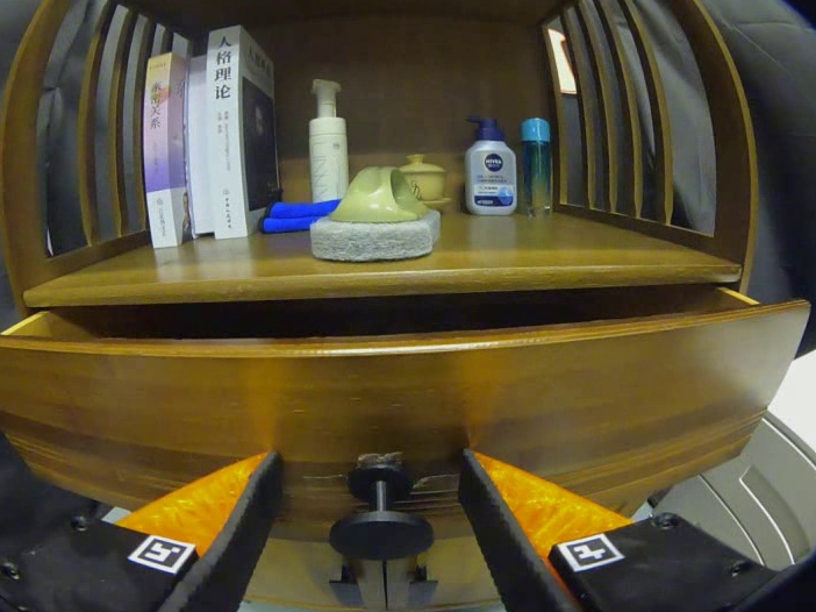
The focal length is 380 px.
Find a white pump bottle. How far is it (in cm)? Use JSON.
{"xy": [329, 127], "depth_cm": 37.1}
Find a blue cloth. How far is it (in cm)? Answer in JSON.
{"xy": [283, 211], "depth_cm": 35.1}
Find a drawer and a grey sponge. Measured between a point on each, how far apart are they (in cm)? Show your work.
Drawer: pixel (603, 385), depth ≈ 12.9 cm
Grey sponge: pixel (345, 240), depth ≈ 20.9 cm
Gap across the image ≈ 13.3 cm
Depth gap = 20.9 - 12.9 = 8.0 cm
Straight-line distance = sqrt(gap across the image^2 + depth gap^2) = sqrt(13.3^2 + 8.0^2) = 15.5 cm
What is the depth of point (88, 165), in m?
0.250
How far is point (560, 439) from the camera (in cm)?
13.7
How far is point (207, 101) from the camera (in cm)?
28.8
